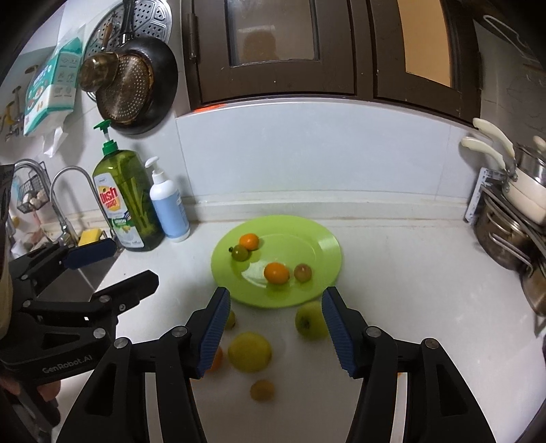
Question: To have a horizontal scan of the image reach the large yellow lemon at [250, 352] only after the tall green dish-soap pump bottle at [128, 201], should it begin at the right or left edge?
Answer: left

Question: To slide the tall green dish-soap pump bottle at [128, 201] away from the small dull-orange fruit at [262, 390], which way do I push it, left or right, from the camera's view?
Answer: left

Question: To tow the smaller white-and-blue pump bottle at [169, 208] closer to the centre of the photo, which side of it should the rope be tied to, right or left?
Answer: right

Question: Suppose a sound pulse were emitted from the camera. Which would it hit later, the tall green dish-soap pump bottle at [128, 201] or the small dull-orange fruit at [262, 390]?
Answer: the tall green dish-soap pump bottle

